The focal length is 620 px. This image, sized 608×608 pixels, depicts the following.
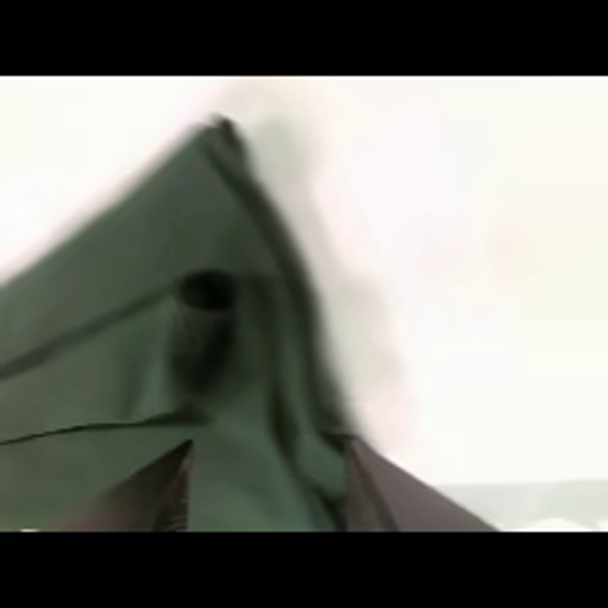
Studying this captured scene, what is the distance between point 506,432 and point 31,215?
277 millimetres

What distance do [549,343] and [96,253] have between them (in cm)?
22.2

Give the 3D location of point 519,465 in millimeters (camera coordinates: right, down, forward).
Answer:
(87, 44, 212)

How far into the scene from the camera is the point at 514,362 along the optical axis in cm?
20.2

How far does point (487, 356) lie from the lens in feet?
0.679

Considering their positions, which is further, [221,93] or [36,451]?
[36,451]

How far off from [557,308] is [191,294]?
0.510ft

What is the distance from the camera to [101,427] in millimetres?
338

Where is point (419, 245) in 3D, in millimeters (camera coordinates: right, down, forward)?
(52, -31, 210)

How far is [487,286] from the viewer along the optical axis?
0.654ft

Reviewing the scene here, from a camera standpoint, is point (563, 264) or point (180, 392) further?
point (180, 392)

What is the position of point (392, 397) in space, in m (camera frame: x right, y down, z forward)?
(0.049, 0.023, 0.238)

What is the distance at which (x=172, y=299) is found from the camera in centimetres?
29.1

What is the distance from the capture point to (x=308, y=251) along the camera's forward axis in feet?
0.790

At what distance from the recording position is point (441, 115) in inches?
7.50

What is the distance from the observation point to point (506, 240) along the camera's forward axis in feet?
0.627

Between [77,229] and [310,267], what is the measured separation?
152mm

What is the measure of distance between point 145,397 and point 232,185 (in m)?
0.122

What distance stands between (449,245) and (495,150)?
0.107 ft

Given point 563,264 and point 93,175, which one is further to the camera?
point 93,175

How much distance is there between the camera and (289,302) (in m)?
0.254
